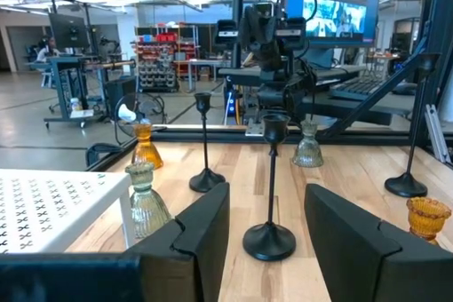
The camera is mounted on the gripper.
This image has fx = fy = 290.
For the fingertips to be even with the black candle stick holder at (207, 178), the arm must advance 29 centimetres.
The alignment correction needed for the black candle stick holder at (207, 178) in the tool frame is 6 centimetres left and 14 centimetres down.
